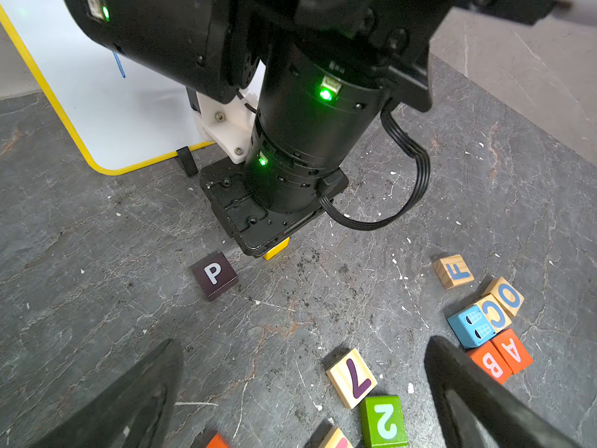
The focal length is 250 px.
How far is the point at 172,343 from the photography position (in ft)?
0.308

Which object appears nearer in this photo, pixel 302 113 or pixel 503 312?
pixel 302 113

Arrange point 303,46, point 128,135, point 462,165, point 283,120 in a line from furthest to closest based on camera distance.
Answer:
point 462,165 > point 128,135 > point 283,120 > point 303,46

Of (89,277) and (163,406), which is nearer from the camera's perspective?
(163,406)

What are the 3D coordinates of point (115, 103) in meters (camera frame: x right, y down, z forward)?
(-0.171, -0.106, 0.234)

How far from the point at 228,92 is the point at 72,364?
0.730 ft

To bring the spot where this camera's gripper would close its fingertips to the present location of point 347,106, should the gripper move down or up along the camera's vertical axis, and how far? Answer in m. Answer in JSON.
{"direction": "up", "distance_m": 0.091}

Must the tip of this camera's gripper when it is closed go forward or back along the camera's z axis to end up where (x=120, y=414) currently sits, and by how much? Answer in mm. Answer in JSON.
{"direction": "back", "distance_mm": 28}

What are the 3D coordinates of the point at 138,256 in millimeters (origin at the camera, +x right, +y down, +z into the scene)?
(-151, 28, 241)

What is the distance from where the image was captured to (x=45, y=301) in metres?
0.212

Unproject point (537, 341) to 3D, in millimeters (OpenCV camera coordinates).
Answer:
(254, 117, 264)

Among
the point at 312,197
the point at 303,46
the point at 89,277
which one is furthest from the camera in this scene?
the point at 89,277

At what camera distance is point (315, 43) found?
0.087 meters

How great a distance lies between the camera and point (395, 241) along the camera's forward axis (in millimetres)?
297

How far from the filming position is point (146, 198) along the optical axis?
0.891ft

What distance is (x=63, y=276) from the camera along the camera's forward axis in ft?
0.733

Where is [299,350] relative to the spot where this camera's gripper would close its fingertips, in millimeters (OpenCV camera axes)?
(-1, 57, 127)

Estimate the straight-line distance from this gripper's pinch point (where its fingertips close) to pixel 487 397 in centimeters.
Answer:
5.7

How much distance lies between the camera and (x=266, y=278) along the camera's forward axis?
0.251 meters

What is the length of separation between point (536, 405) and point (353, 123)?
306 mm

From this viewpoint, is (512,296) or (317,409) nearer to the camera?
(317,409)

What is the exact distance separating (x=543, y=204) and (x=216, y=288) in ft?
1.582

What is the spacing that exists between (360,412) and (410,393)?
0.165 ft

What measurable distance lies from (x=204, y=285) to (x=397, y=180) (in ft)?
0.910

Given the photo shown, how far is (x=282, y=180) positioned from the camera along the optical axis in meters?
0.146

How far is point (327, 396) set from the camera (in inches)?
8.29

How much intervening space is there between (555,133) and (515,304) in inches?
18.75
